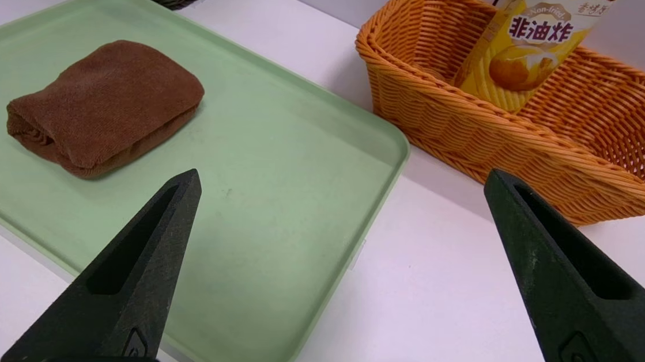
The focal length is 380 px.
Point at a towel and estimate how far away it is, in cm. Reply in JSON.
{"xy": [105, 105], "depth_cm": 25.5}
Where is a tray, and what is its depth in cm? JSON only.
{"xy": [283, 177], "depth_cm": 31.2}
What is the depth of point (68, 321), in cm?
6.5
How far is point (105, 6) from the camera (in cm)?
40.8
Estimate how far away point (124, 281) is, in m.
0.08
